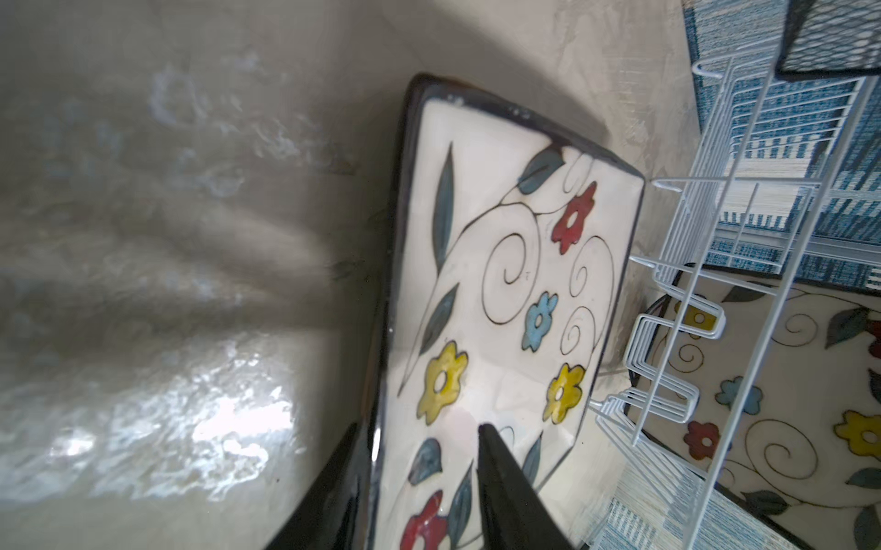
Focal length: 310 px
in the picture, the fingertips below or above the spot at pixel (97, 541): above
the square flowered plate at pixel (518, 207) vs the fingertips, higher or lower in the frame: higher
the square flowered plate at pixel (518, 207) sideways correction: right: 4 cm
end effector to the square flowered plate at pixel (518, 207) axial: 6 cm
